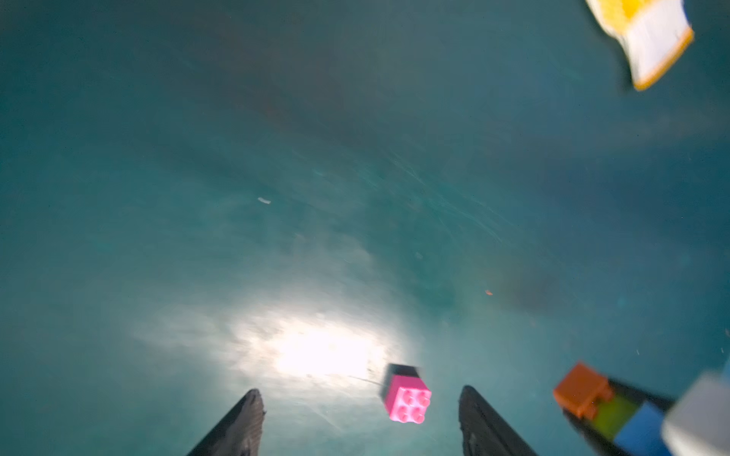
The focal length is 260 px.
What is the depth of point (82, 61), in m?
0.146
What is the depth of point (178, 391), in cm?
19.5
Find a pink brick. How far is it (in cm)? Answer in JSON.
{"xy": [409, 393], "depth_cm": 23.2}
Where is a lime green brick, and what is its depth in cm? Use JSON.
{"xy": [617, 410], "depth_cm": 16.5}
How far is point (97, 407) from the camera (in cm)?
18.2
